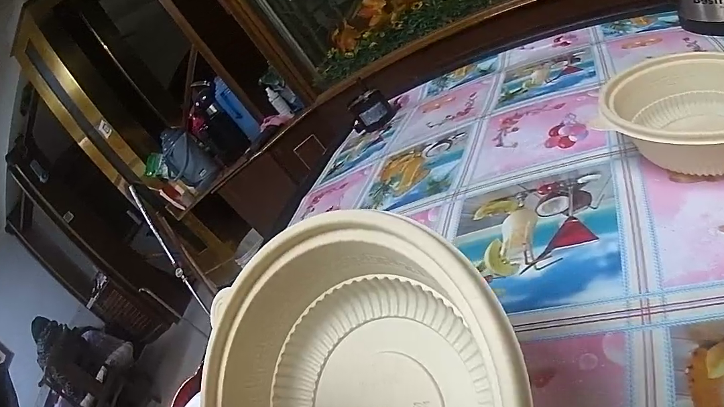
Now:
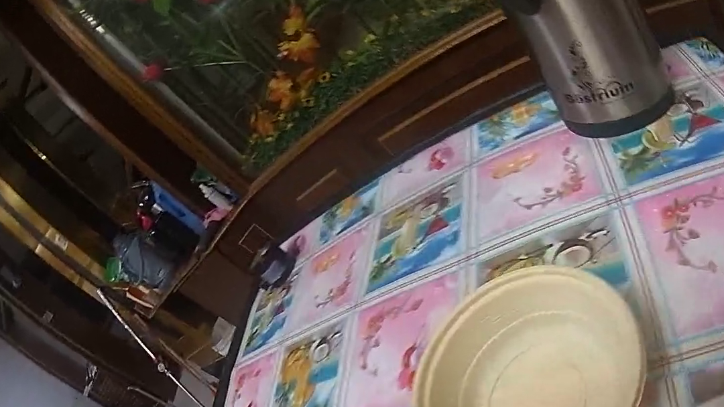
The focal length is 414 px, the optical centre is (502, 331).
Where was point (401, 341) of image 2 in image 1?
[545, 124]
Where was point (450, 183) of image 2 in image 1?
[580, 51]
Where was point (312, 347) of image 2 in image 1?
[426, 149]
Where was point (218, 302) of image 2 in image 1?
[256, 210]
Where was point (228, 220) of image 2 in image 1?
[287, 125]
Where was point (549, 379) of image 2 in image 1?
[705, 131]
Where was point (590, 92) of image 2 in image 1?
out of view
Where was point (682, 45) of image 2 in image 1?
out of view
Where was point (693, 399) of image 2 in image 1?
out of view
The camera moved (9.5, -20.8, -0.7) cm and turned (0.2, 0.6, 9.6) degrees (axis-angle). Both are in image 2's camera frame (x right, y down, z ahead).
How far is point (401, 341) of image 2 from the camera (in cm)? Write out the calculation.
In image 1: (545, 124)
Lens distortion: too large to triangulate
Depth by eye ~ 36.3 cm
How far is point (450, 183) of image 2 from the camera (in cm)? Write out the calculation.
In image 1: (580, 51)
Lens distortion: too large to triangulate
Depth by eye ~ 45.4 cm
